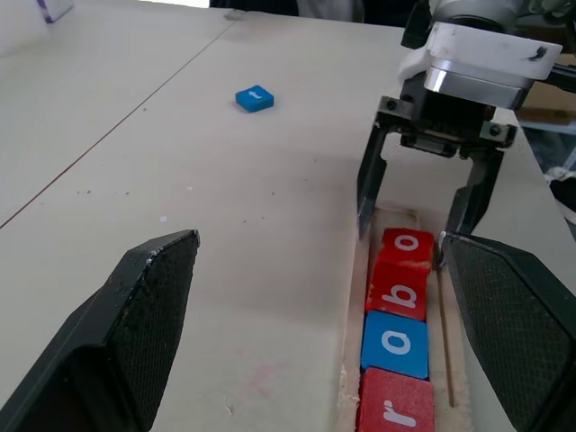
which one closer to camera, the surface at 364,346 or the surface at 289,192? The surface at 364,346.
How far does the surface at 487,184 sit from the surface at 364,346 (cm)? About 11.6 centimeters.
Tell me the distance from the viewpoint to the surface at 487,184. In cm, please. About 20.0 centimeters.
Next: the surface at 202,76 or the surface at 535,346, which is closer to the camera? The surface at 535,346.
